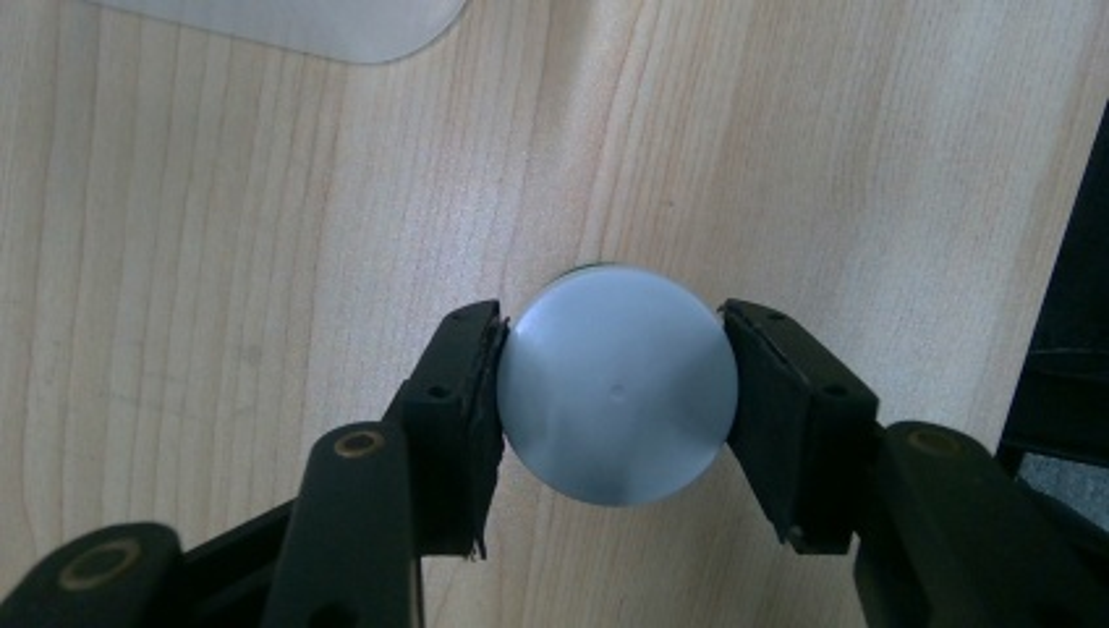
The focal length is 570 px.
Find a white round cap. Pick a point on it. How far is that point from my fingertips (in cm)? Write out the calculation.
Where the fingertips would meet: pixel (603, 352), depth ≈ 11.4 cm
White round cap: pixel (618, 383), depth ≈ 9.0 cm
Forward = object depth - fingertip depth = 9.0 - 11.4 = -2.4 cm
Right of the fingertips ≈ 0.0 cm
Down from the fingertips ≈ 0.3 cm
Distance = √(forward² + right² + down²) = √((-2.4)² + 0.0² + 0.3²) = 2.4 cm
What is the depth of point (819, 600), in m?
0.153
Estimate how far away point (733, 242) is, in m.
0.144
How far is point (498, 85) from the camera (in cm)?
14.1
